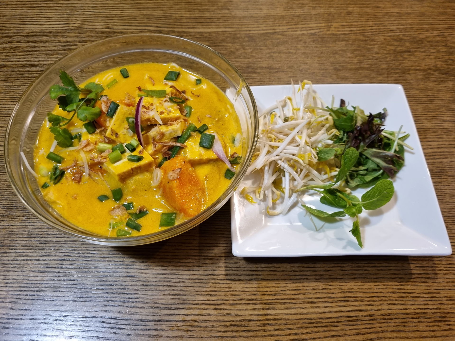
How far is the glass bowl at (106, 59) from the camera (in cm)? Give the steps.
Edge pixels: (4, 139), (256, 139)
True size ≈ 25.3 cm
Size in pixels = 256 - 4 = 252 px
Focal length ≈ 340 px
Depth = focal length × true size / size in pixels = 340 × 25.3 / 252 = 34.1 cm
